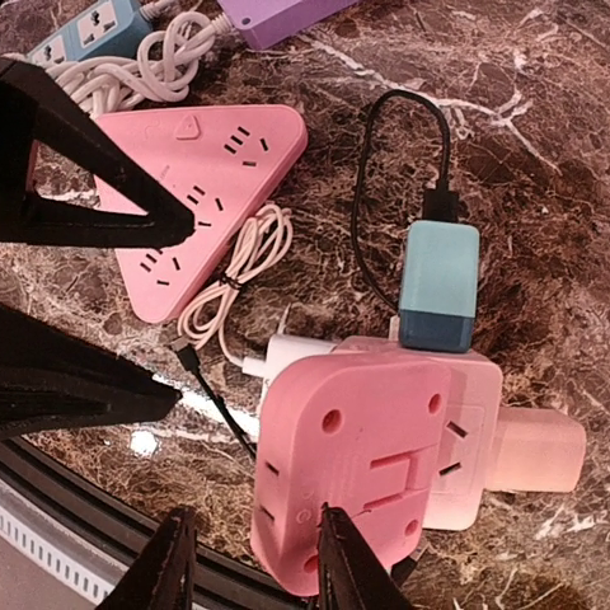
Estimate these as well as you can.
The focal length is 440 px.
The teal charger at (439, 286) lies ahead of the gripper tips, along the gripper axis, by 6.7 centimetres.
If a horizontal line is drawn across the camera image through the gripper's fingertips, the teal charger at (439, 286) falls above it.
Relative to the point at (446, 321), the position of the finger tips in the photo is lower.
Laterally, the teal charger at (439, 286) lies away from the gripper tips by 6.2 centimetres right.
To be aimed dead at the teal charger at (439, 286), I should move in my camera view up.
